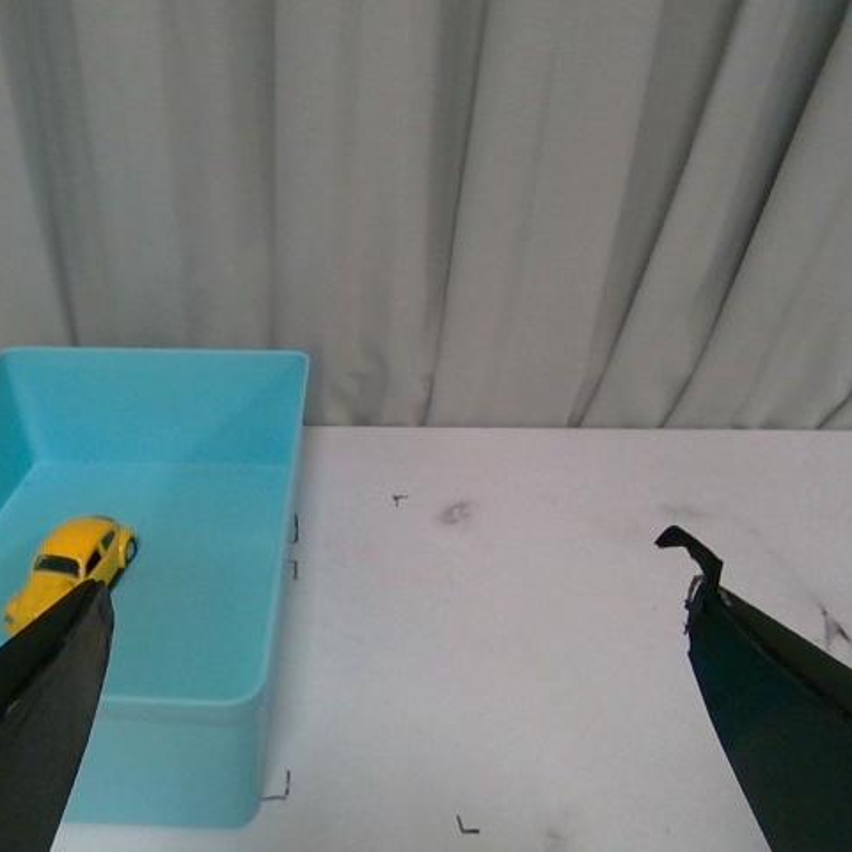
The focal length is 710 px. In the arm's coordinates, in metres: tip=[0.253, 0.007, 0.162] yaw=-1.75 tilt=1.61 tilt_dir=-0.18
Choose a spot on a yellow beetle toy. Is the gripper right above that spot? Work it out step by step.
Yellow beetle toy: pixel (71, 563)
Spot straight below the gripper: below the picture
Gap right in the picture ≈ -0.147 m
Gap up in the picture ≈ 0.247 m
Picture right, in the arm's axes = (cos(yaw), sin(yaw)) = (cos(-1.75), sin(-1.75)) = (-0.178, -0.984)
Picture up, in the arm's axes = (-sin(yaw), cos(yaw)) = (0.984, -0.178)
Move = gap right × picture right + gap up × picture up = -0.147 × (-0.178, -0.984) + 0.247 × (0.984, -0.178) = (0.269, 0.101) m
New position = tip + move = (0.253, 0.007) + (0.269, 0.101) = (0.522, 0.108) m
Distance to move = √(0.269² + 0.101²) = 0.287 m
Lined up (within 0.02 m)? 0.287 ≥ 0.02, so no
